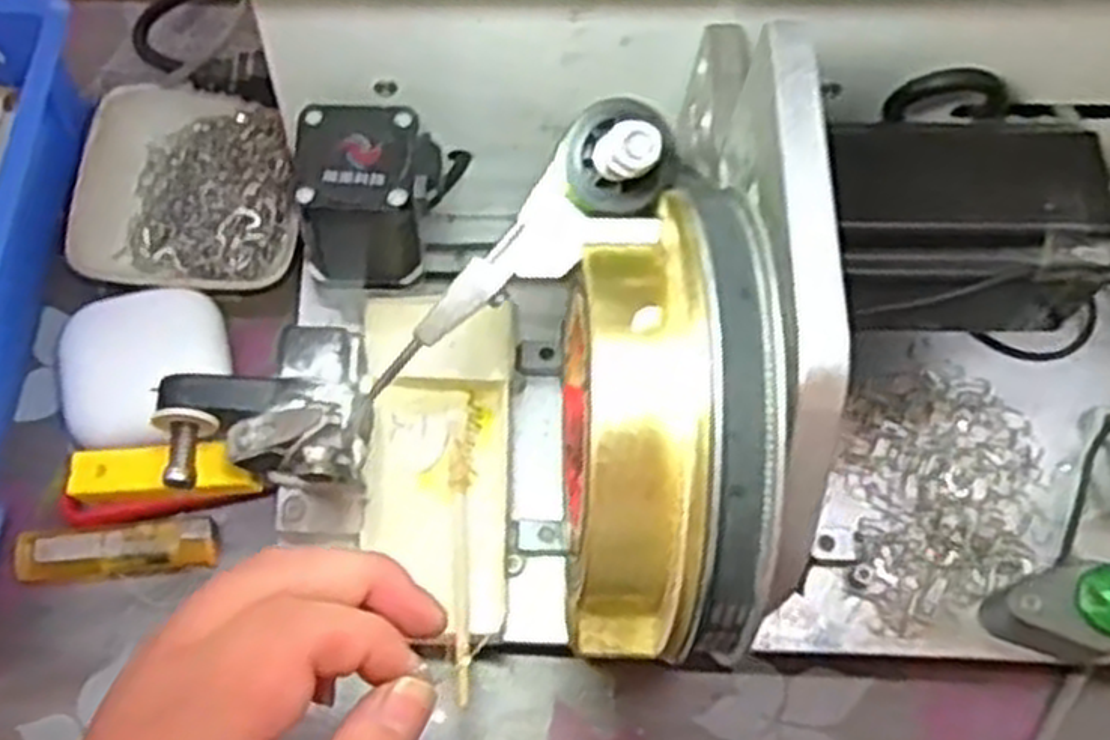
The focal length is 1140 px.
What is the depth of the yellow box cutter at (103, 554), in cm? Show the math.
Opposite edges: (13, 561), (218, 539)
True size parallel to the image plane ≈ 8.0 cm
Size in pixels = √((218 − 13)² + (561 − 539)²) = 206 px
Depth = focal length × true size ÷ size in pixels = 1140 × 8.0 ÷ 206 = 44.3 cm
